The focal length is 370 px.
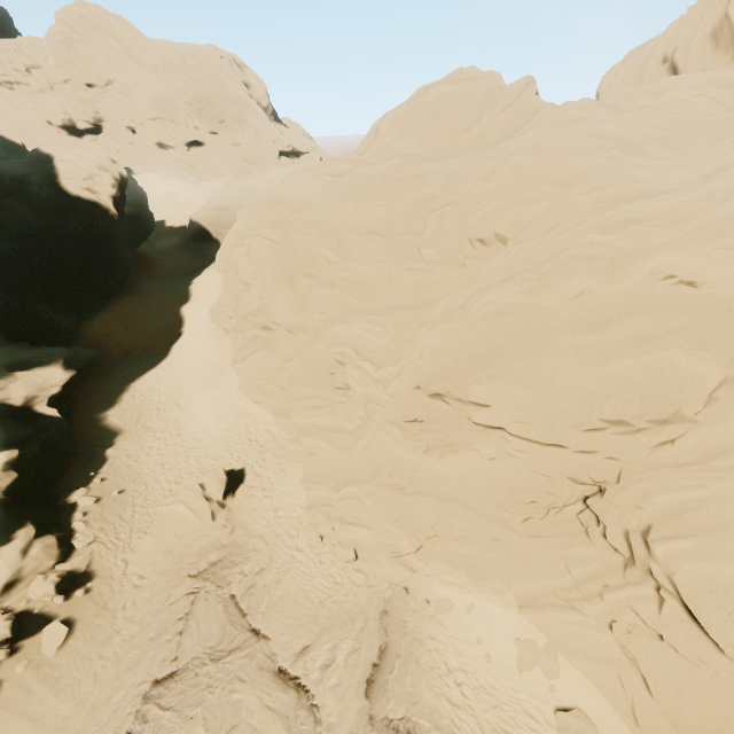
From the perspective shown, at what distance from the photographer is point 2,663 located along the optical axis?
11367 mm

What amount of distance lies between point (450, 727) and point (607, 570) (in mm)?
6308

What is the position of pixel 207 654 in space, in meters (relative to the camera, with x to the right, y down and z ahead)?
(-5.31, 9.53, 12.17)

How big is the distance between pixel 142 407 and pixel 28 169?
76.6ft

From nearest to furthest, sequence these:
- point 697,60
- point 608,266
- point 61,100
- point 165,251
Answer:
point 608,266 → point 697,60 → point 165,251 → point 61,100

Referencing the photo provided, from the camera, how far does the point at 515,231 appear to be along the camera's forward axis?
14.1 metres

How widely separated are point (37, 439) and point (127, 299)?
55.3 feet

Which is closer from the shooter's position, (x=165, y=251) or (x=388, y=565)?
(x=388, y=565)

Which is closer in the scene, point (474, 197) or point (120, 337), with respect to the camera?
point (474, 197)

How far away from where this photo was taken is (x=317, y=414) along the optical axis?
18.2 metres

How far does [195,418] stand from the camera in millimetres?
22406

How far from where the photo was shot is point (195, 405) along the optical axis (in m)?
23.1

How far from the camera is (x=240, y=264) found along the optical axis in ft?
70.7

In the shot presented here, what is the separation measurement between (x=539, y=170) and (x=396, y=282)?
731 cm

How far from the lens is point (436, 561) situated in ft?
45.7

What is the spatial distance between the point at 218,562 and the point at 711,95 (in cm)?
3102

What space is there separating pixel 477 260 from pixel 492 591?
12.7 metres

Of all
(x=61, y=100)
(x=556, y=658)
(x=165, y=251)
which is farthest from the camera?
(x=61, y=100)

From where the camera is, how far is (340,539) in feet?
48.6

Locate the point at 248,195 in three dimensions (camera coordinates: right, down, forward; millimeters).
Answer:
(-14130, -20410, 43688)

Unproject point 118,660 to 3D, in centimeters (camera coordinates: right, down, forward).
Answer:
(-818, 966, 1209)

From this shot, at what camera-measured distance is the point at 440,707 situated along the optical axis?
10797 millimetres

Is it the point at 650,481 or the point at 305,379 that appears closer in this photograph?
the point at 650,481
